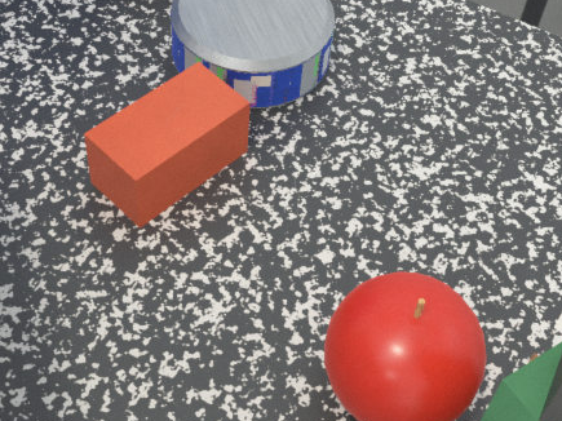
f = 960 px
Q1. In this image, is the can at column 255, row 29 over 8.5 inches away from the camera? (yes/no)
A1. Yes.

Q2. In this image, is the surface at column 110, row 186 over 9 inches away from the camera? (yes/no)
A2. Yes.

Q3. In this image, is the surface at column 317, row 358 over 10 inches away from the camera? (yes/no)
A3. Yes.

